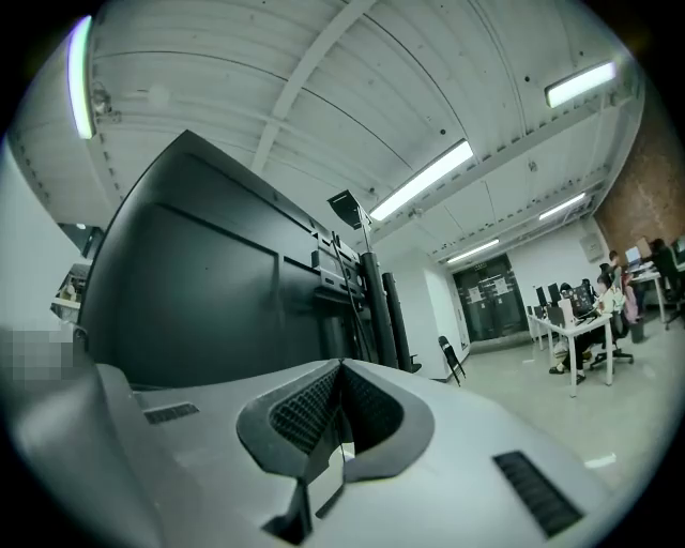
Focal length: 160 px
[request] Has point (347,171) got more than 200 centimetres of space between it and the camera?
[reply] Nope
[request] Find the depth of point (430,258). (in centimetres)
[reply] Roughly 381.7 centimetres.
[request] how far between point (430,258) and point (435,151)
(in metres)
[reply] I'd say 2.917 metres.
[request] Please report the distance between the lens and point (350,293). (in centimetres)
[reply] About 36.9 centimetres.
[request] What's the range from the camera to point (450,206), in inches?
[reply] I'd say 85.4 inches.
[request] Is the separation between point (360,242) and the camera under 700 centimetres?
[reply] Yep
